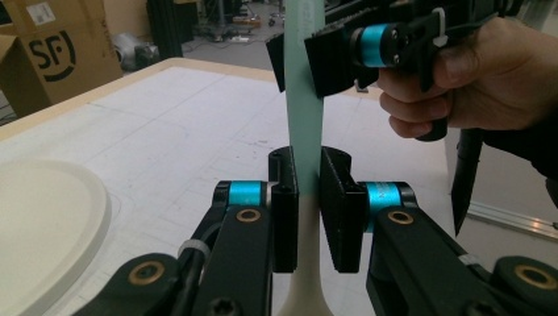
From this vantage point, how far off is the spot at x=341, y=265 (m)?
Roughly 0.081 meters.
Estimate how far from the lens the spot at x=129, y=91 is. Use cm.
Roughly 47.2 centimeters.
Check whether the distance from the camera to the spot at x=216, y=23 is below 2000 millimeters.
No.
